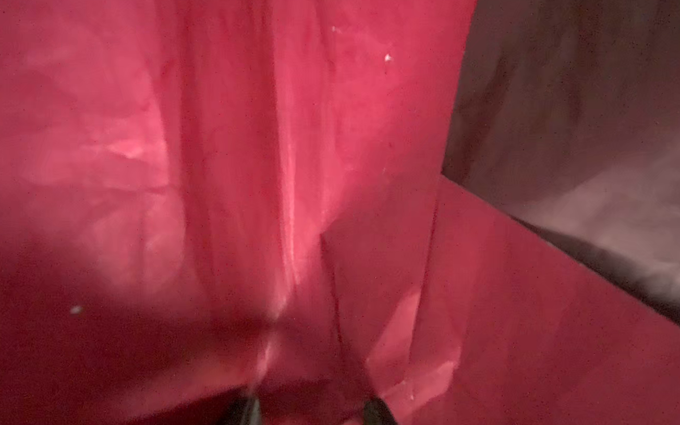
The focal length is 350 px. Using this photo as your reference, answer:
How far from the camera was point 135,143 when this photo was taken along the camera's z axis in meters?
0.058

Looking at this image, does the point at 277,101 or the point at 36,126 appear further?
the point at 277,101

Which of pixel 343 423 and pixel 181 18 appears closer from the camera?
pixel 181 18

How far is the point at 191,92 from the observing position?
63 mm

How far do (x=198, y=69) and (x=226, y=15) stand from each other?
11 mm

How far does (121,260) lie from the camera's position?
0.061m

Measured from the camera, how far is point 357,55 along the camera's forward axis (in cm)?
8.5

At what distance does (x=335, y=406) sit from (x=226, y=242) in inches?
2.48

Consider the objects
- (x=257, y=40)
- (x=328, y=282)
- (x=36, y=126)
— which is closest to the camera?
(x=36, y=126)

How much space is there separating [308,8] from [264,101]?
0.068 feet

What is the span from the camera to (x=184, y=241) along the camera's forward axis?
0.228 ft

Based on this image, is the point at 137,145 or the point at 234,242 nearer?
the point at 137,145

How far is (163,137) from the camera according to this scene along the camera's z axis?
0.061 meters

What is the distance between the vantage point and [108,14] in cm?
5.3

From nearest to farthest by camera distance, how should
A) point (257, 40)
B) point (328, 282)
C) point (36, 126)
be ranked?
point (36, 126)
point (257, 40)
point (328, 282)

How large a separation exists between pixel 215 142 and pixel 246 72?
1.5cm

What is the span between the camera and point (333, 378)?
4.13 inches

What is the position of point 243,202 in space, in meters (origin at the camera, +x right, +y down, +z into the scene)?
(-0.022, -0.002, 0.078)

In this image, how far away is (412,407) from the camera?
13.2 cm

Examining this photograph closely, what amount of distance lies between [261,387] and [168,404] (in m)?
0.025

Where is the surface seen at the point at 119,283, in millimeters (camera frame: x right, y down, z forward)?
(-42, 13, 62)

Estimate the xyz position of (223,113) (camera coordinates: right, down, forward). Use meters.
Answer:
(-0.024, -0.019, 0.069)
